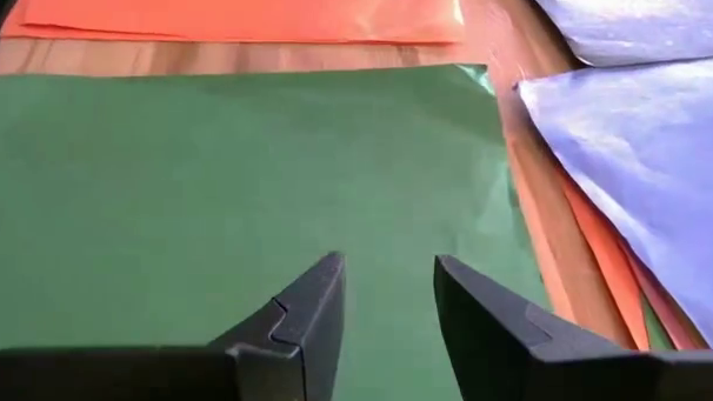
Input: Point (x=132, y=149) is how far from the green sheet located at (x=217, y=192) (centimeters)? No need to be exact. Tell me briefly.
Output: Around 6 centimetres.
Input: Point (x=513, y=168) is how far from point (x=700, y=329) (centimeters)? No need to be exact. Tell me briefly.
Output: Around 12 centimetres.
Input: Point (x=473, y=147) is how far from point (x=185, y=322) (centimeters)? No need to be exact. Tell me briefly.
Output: Around 18 centimetres.
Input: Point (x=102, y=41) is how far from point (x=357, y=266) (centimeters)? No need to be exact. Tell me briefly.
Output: Around 23 centimetres.
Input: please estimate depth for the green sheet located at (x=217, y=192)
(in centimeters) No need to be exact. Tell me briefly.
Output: That's 20 centimetres.
